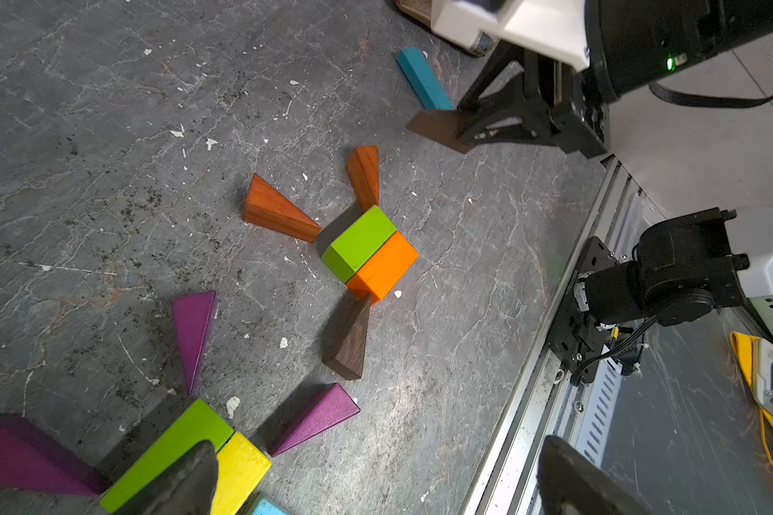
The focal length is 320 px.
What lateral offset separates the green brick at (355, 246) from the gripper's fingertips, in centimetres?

About 1.8 centimetres left.

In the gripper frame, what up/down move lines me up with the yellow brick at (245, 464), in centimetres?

Move the gripper 9.0 centimetres down.

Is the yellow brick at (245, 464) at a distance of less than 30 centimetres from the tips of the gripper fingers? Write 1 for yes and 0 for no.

1

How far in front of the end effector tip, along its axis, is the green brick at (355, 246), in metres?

About 0.186 metres.

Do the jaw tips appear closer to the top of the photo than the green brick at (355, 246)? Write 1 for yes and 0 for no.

0.

